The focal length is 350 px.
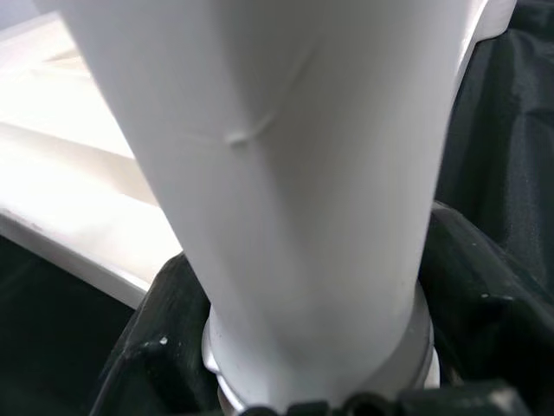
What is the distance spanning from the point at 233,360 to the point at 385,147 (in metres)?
0.045

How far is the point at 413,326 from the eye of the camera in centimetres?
6.2

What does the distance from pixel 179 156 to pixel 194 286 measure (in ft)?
0.084

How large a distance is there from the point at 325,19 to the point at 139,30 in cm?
2.3

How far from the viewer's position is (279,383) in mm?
61

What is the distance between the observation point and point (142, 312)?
63mm

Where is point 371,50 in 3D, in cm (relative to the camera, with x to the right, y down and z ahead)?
(1.2, -2.0, 4.6)

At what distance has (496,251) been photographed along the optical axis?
61mm

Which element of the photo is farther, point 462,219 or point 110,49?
point 462,219

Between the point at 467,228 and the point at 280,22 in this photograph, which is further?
the point at 467,228

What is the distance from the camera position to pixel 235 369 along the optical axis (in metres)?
0.063

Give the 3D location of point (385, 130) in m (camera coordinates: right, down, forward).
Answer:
(0.016, -0.011, 0.053)

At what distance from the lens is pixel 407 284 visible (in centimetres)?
6.0

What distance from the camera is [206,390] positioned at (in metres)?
0.062

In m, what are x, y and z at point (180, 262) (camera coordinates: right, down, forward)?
(-0.020, 0.012, 0.073)

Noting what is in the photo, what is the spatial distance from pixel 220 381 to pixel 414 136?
2.18 inches

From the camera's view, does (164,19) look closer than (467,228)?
Yes

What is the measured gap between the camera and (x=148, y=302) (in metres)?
0.064

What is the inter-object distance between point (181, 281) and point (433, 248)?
47 mm

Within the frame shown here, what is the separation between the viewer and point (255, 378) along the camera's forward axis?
2.46 inches

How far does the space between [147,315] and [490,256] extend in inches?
2.36
